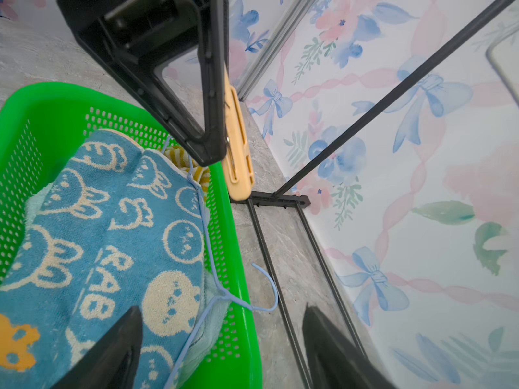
(1) gripper to the yellow-striped towel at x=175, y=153: go left or go right? Answer in JSON.
Solution: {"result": "left"}
(2) gripper to the green perforated plastic basket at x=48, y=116: go left or go right? Answer in JSON.
Solution: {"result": "left"}
(3) Along the approach axis only, how far from the fingertips to the green perforated plastic basket? [cm] A rough figure will do. Answer in JSON.
Solution: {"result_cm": 21}
(4) How far does the hand have to reach forward to get level with the yellow-striped towel? [cm] A rough figure will do. Answer in JSON.
Solution: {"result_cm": 27}
